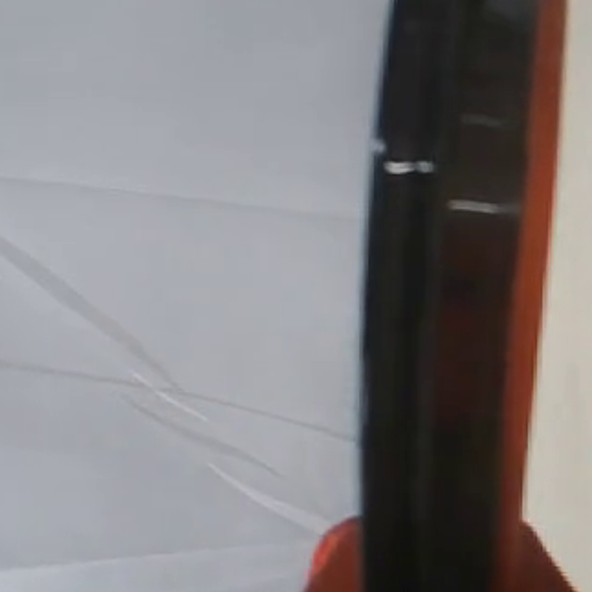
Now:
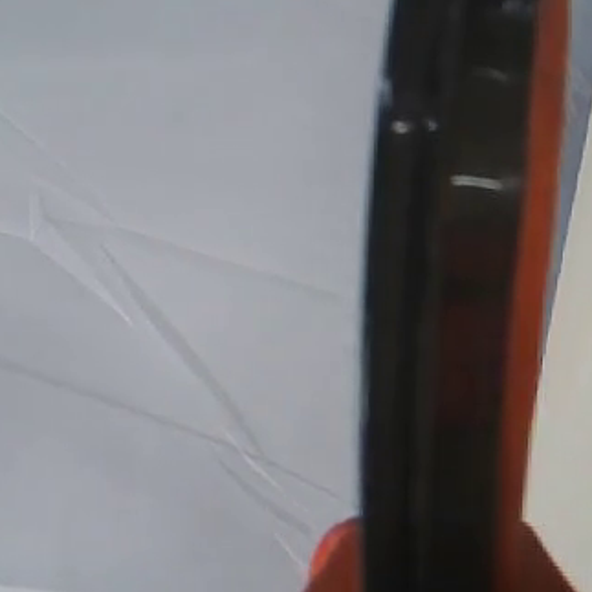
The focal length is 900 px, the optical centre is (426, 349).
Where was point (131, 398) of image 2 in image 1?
[19, 357]
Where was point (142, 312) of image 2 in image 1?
[7, 262]
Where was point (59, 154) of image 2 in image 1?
out of view
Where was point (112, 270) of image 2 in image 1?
out of view
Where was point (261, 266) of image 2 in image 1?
[130, 186]
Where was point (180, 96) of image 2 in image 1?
out of view
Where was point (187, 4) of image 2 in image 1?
out of view
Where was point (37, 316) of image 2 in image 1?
out of view
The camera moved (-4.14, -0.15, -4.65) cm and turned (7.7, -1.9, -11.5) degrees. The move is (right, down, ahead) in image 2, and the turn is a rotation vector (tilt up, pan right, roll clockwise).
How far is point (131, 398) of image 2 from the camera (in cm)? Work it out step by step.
Same point in image 1: (19, 357)
Lens distortion: small
Without the rotation = (19, 357) rotated by (-7.7, 1.9, 11.5) degrees = (47, 399)
Shift in x = 47 - 131 = -84 px
Pixels from centre = 47 - 426 = -379 px
Depth = (focal length · move right - pixels from centre · move ahead) / shift = (900 · (-4.14) - (-379) · (-4.65)) / (-84) = (-3726 - 1762.35) / (-84) = -5488.35 / (-84) = 65.3 cm
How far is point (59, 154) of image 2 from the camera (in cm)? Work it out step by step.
Same point in image 1: out of view, so can't triangulate
Depth ≈ 66.9 cm
